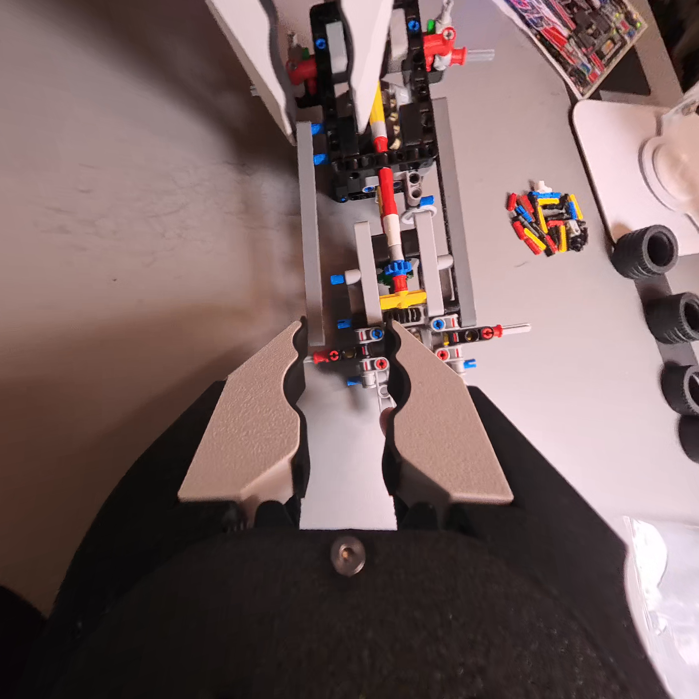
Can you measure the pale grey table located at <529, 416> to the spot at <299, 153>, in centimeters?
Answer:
22.6 centimeters
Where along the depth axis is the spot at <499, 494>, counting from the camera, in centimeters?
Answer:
6.3 centimeters
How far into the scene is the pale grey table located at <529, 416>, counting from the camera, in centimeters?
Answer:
21.4 centimeters
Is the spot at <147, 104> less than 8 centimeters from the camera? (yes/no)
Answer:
no
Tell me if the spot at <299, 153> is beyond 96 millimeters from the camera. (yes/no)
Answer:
yes
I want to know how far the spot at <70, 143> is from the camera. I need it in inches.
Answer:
6.3 inches
